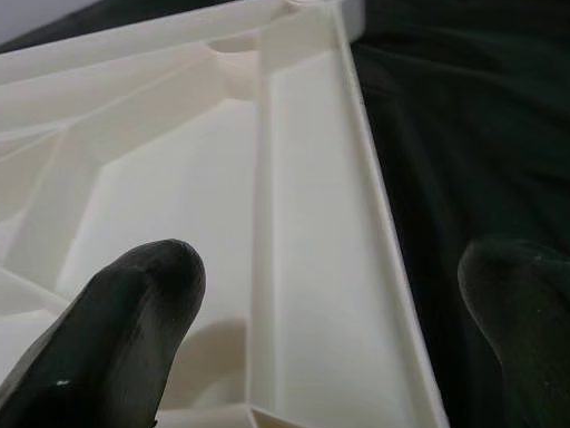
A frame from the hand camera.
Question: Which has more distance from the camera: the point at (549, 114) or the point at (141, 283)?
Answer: the point at (549, 114)

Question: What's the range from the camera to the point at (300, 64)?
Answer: 249 mm

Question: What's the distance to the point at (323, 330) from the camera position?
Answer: 135 mm

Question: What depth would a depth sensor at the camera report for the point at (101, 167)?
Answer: 249 mm

